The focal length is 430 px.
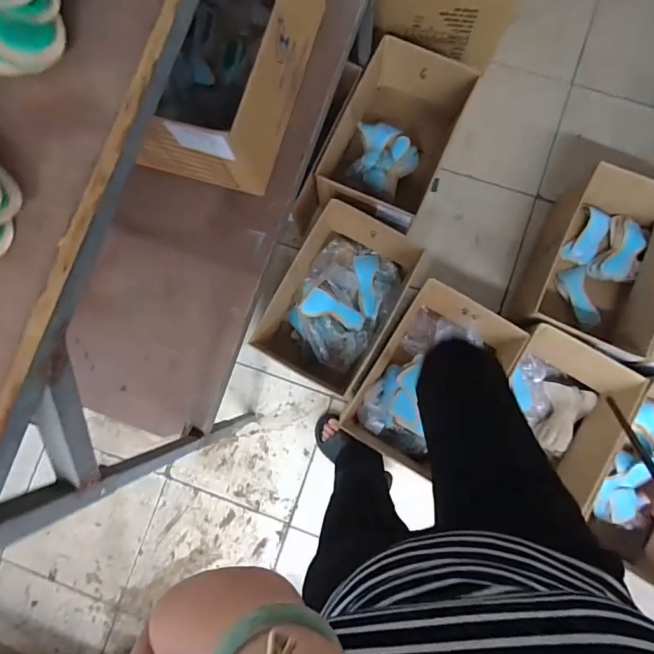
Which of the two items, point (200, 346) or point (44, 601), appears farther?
point (44, 601)

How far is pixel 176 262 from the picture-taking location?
87.8cm

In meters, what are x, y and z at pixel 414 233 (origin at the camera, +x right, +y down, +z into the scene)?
(0.282, -0.302, 1.385)

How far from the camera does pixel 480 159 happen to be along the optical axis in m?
1.406

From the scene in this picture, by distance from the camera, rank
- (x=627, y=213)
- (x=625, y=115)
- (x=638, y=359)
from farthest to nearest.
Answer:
(x=625, y=115) → (x=627, y=213) → (x=638, y=359)

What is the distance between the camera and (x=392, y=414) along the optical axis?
3.983 feet

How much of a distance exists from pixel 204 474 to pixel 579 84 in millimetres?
1734

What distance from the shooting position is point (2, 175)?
0.311 meters

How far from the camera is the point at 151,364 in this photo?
0.876 meters

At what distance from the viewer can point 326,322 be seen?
1273 millimetres

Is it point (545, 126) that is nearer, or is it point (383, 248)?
point (383, 248)

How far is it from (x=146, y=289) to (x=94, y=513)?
2.763 ft

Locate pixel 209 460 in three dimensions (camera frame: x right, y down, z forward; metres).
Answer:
(-0.358, 0.406, 1.303)

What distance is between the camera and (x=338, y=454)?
4.051 ft

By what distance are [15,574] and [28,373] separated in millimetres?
1368

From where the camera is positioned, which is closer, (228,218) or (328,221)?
(228,218)

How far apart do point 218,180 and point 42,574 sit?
1.268 metres

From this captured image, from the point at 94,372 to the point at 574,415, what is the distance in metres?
1.212

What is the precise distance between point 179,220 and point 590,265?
1.163 metres

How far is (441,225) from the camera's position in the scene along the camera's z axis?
1.381 meters

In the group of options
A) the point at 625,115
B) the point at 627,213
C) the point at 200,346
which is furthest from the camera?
the point at 625,115

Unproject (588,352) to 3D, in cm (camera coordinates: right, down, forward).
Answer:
(70.1, 6.9, 115.1)

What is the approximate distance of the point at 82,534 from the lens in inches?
50.80
